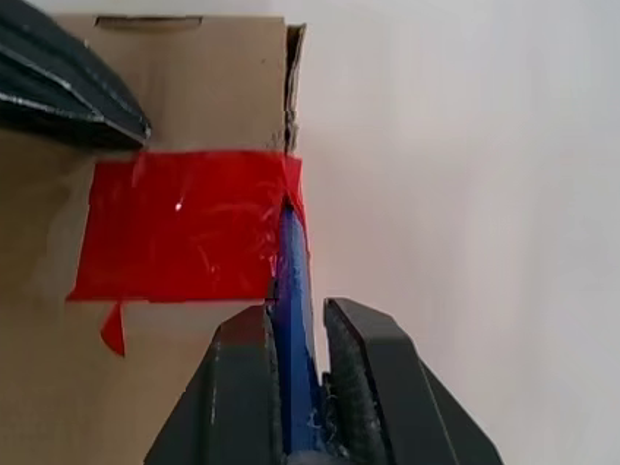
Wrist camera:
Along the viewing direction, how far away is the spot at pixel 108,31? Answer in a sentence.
The spot at pixel 108,31 lies at roughly 16.7 cm from the camera.

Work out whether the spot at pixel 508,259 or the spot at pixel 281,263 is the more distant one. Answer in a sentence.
Comparing the spot at pixel 508,259 with the spot at pixel 281,263, the object at greater depth is the spot at pixel 508,259.

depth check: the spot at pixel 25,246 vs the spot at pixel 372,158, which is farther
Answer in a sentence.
Depth comparison of the spot at pixel 25,246 and the spot at pixel 372,158: the farther is the spot at pixel 372,158.

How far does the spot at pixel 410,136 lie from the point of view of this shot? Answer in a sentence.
The spot at pixel 410,136 has a depth from the camera of 24.6 cm.

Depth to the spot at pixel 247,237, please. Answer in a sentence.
From the lens, the spot at pixel 247,237 is about 13.9 cm away.

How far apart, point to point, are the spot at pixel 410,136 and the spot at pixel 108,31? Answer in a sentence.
The distance of the spot at pixel 410,136 from the spot at pixel 108,31 is about 12.8 cm.

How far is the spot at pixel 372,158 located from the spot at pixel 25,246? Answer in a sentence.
The 3D distance between the spot at pixel 372,158 and the spot at pixel 25,246 comes to 14.3 cm.

